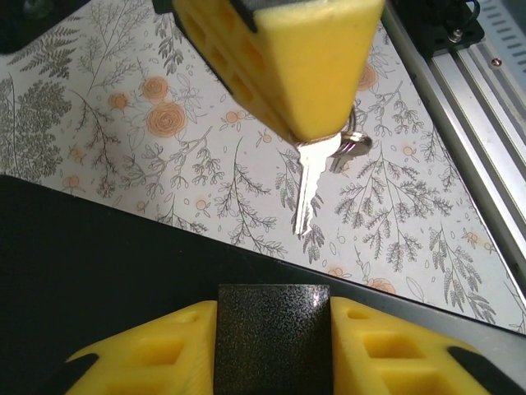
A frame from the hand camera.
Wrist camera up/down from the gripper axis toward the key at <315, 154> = Up
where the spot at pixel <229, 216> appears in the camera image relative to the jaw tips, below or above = Above
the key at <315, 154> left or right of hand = Right
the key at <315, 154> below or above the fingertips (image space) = Above
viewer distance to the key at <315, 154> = 10 cm
